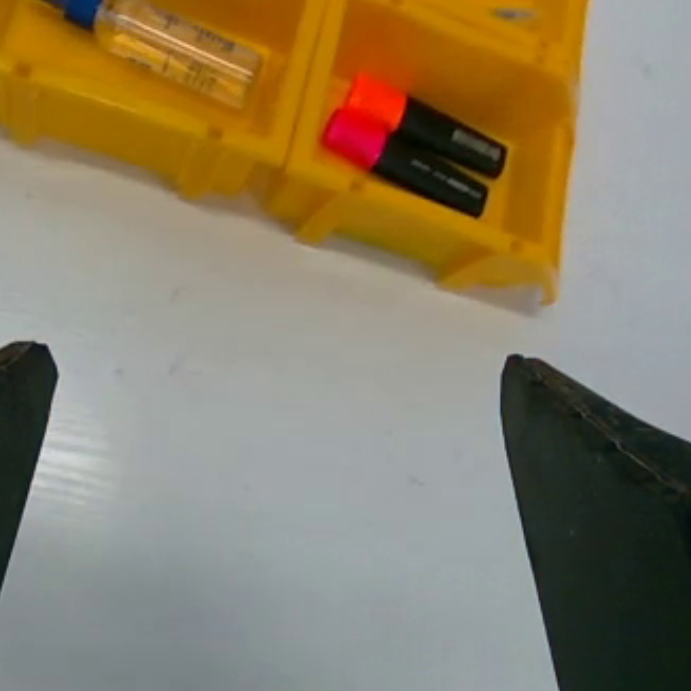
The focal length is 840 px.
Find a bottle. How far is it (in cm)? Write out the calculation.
Pixel: (217, 66)
Edge pixels: (130, 60), (154, 8)
Size in the image = √((154 − 130)² + (60 − 8)²) = 57 px
Actual size ≈ 3.0 cm
Distance from the camera = focal length × actual size / size in the image = 840 × 3.0 / 57 = 44.2 cm
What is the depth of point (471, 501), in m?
0.46
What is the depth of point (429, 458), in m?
0.45
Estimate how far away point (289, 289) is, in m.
0.46
